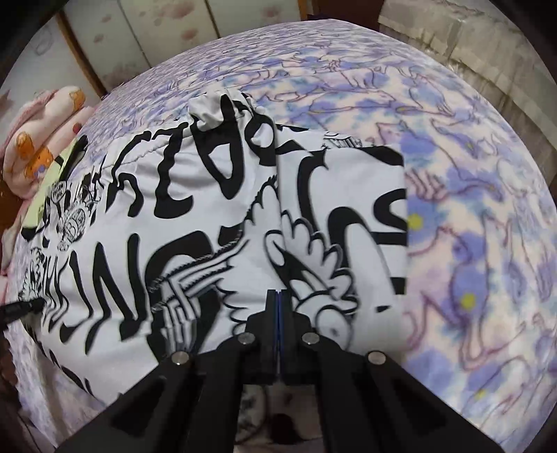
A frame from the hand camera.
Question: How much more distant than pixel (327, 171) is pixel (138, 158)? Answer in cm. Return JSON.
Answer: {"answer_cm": 2.3}

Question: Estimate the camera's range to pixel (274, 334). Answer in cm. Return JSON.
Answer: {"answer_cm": 8.5}

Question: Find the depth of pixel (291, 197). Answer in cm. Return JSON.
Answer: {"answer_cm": 14.6}

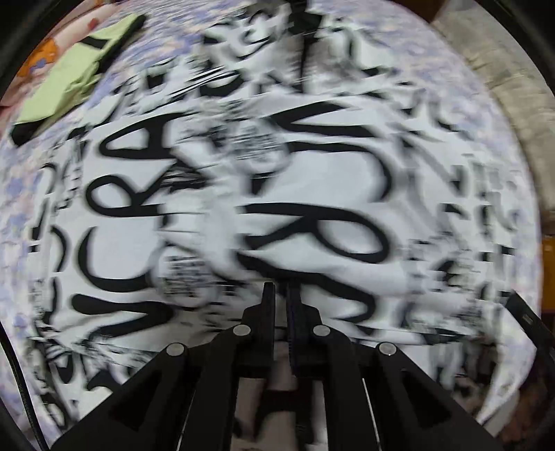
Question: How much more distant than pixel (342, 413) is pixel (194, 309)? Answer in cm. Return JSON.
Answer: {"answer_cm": 9.9}

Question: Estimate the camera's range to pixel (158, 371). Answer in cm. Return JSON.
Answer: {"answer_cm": 5.4}

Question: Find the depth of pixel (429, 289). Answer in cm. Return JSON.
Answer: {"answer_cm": 15.0}

